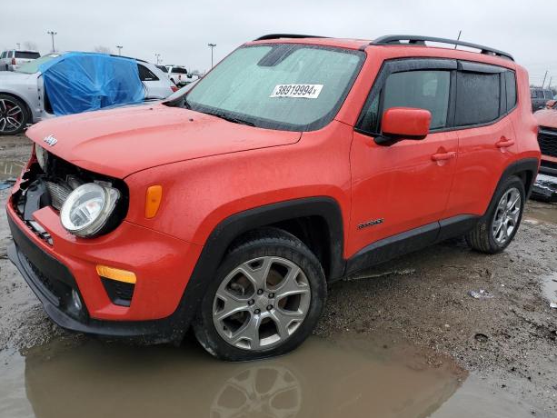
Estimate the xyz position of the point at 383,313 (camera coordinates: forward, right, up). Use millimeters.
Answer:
(3260, 737, -728)

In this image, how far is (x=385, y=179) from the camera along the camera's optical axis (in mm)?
2849

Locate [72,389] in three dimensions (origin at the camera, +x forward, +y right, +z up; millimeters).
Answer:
(2331, -1037, -907)

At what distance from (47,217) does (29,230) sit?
19cm

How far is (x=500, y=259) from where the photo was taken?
14.5 ft

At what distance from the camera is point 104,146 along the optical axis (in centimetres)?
227

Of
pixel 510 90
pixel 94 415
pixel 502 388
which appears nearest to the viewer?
pixel 94 415

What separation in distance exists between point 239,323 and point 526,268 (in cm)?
300

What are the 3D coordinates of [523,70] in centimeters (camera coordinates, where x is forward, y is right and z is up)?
(435, 228, 129)

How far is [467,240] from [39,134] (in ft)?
12.0

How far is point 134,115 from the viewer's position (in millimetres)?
2932

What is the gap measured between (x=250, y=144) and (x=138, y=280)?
2.87 feet

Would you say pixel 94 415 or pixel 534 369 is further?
pixel 534 369

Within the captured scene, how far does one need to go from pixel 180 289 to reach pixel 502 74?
339 cm

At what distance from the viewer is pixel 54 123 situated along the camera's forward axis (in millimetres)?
2816

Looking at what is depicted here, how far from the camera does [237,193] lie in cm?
221

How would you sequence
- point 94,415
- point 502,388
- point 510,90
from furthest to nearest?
1. point 510,90
2. point 502,388
3. point 94,415

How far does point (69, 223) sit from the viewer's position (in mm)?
2097

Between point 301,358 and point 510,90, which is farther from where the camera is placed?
point 510,90

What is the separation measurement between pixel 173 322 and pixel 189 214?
54 centimetres

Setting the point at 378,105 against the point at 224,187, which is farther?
the point at 378,105

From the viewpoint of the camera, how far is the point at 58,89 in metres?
9.71

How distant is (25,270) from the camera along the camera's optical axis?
8.40 feet
